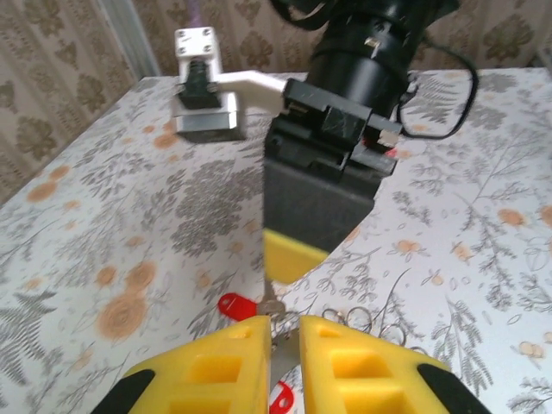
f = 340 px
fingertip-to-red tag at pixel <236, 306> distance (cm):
20.9
